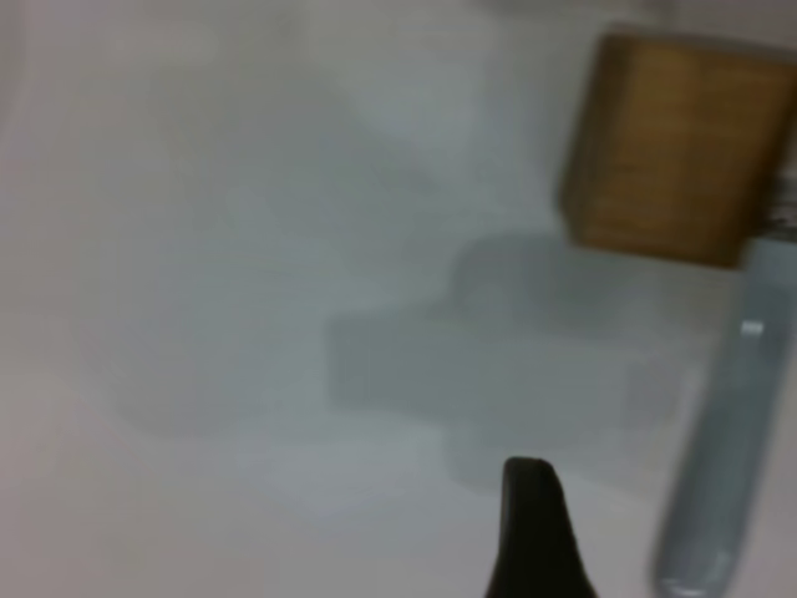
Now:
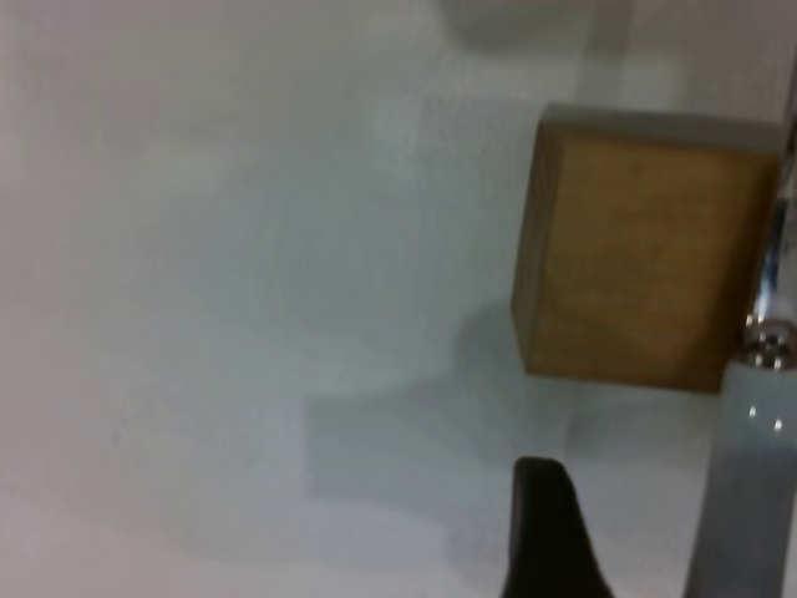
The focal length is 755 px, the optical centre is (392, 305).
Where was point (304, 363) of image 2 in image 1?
[354, 258]
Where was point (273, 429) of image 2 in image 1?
[321, 317]
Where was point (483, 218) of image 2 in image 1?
[525, 134]
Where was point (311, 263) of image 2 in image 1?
[368, 167]
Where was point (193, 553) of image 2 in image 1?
[242, 426]
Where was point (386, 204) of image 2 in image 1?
[439, 116]
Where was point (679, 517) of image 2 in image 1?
[674, 412]
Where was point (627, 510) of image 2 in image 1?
[629, 404]
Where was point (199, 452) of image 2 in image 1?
[254, 335]
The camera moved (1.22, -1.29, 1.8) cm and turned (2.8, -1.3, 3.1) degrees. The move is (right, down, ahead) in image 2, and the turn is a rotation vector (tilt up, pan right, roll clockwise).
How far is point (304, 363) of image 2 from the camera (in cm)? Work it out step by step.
Match in image 1: (354, 258)
Lens distortion: small
With the camera's turn undone = (354, 258) rotated by (-2.8, 1.3, -3.1) degrees = (370, 297)
Parallax in x = 370 − 304 = 66 px
Pixels from centre = 370 − 392 = -22 px
Depth = (focal length × move right − pixels from centre × move ahead) ÷ parallax = (755 × 1.22 − (-22) × 1.8) ÷ 66 = (921.1 − (-39.6)) ÷ 66 = 960.7 ÷ 66 = 14.6 cm
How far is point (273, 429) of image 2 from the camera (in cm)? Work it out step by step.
Match in image 1: (321, 317)
Lens distortion: small
With the camera's turn undone = (321, 317) rotated by (-2.8, 1.3, -3.1) degrees = (340, 357)
Parallax in y = 357 − 429 = -72 px
Pixels from centre = 357 − 305 = 52 px
Depth = (focal length × move down − pixels from centre × move ahead) ÷ parallax = (755 × (-1.29) − 52 × 1.8) ÷ (-72) = (-973.95 − 93.6) ÷ (-72) = -1067.55 ÷ (-72) = 14.8 cm
